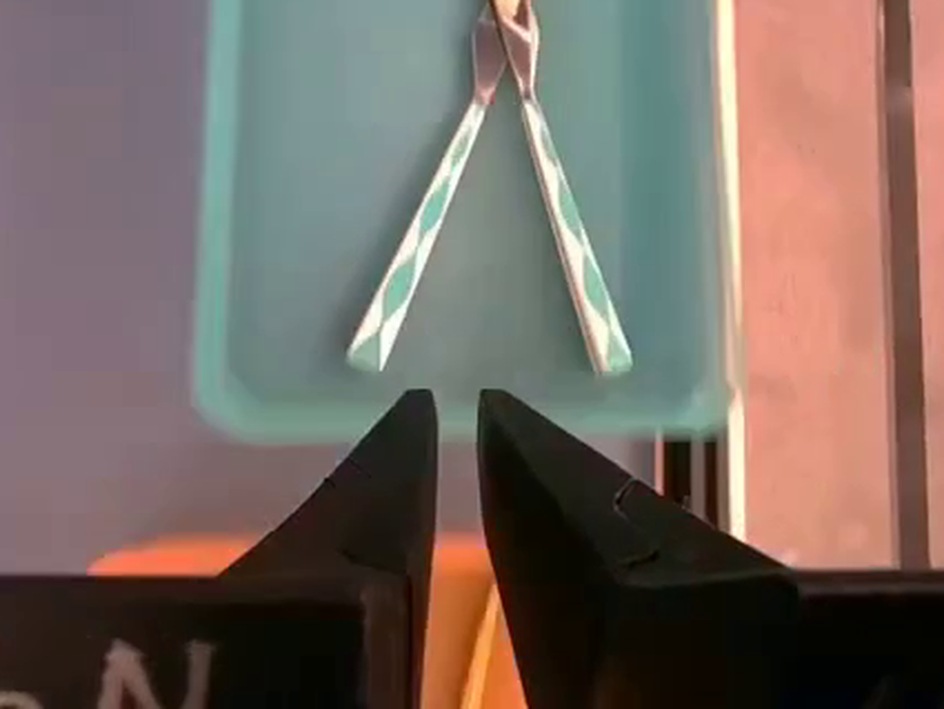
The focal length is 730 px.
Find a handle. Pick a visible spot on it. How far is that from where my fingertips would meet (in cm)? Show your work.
Where the fingertips would meet: at (472, 429), depth ~ 10.9 cm
Handle: at (374, 341), depth ~ 29.2 cm
Forward = object depth - fingertip depth = 29.2 - 10.9 = 18.3 cm
Right of the fingertips ~ -2.2 cm
Down from the fingertips ~ -0.4 cm
Distance = sqrt(forward**2 + right**2 + down**2) = sqrt(18.3**2 + (-2.2)**2 + (-0.4)**2) = 18.4 cm
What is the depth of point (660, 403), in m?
0.309
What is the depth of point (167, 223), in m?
0.281
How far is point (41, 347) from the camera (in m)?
0.265
